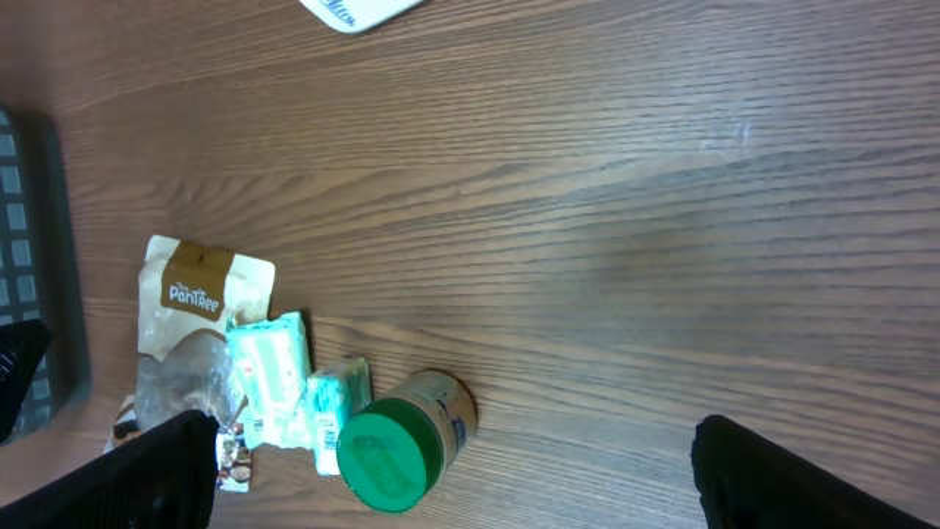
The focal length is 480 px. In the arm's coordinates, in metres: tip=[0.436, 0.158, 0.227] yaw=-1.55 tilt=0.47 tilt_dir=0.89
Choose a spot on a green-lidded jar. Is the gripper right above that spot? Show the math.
Green-lidded jar: at (406, 435)
Where the gripper would land: (598, 273)
Error right in the picture ≈ -0.099 m
Error up in the picture ≈ -0.092 m
Picture right, in the arm's axes = (cos(yaw), sin(yaw)) = (cos(-1.55), sin(-1.55)) = (0.021, -1.000)
Picture up, in the arm's axes = (-sin(yaw), cos(yaw)) = (1.000, 0.021)
Move = error right * picture right + error up * picture up = -0.099 * (0.021, -1.000) + (-0.092) * (1.000, 0.021) = (-0.094, 0.097) m
Goal = tip + move = (0.436, 0.158) + (-0.094, 0.097) = (0.342, 0.255) m
Distance to move = sqrt((-0.094)^2 + 0.097^2) = 0.135 m
Lined up (within 0.02 m)? 0.135 >= 0.02, so no
